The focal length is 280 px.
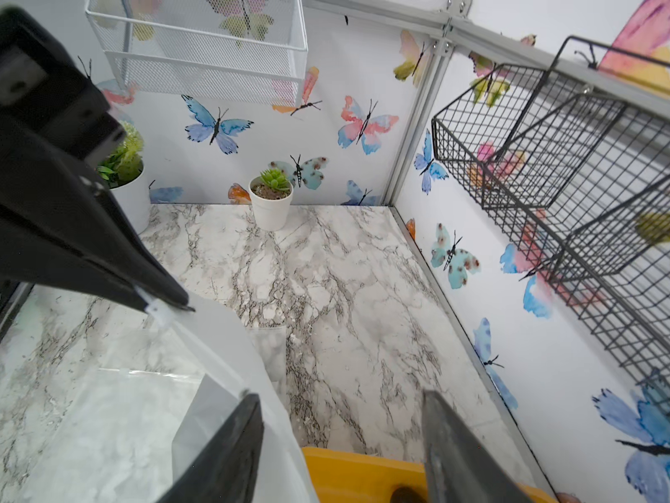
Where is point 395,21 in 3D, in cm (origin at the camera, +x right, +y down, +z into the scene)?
(11.2, -39.8, 51.9)

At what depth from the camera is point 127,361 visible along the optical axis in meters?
0.394

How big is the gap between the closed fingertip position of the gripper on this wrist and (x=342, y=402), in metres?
0.352

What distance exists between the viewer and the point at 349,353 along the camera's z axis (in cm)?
46.5

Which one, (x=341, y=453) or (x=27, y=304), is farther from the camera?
(x=27, y=304)

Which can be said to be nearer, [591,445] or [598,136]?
[598,136]

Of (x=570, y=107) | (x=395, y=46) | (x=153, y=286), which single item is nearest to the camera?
(x=153, y=286)

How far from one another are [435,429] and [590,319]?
0.398 meters

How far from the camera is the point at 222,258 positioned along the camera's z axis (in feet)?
1.795

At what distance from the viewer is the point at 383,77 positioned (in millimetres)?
614

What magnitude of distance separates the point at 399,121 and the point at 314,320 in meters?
0.493

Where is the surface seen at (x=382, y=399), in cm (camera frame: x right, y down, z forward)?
(7.2, 20.8, 42.6)

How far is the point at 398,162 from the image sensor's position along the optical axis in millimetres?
743

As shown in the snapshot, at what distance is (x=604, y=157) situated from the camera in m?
0.322

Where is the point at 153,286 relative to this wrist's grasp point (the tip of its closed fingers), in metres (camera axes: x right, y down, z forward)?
(-0.079, -0.036, 0.026)

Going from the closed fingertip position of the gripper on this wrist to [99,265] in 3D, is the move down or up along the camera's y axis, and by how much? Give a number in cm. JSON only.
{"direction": "up", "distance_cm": 4.5}

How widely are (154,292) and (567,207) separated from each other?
44.9 cm

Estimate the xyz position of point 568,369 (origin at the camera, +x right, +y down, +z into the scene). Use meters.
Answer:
(0.314, 0.147, 0.378)

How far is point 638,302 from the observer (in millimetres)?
299

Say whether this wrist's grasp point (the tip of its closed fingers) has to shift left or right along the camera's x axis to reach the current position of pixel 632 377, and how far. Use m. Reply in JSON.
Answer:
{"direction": "right", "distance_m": 0.332}

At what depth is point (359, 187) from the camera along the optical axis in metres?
0.790

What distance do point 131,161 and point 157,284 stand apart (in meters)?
0.471

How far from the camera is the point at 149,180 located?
0.639 m

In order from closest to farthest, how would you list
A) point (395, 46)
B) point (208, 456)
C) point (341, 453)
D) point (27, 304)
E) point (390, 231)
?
point (208, 456) → point (341, 453) → point (27, 304) → point (395, 46) → point (390, 231)

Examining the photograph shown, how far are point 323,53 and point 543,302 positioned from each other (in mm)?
569

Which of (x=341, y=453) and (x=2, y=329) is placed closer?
(x=341, y=453)

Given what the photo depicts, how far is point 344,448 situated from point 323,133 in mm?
587
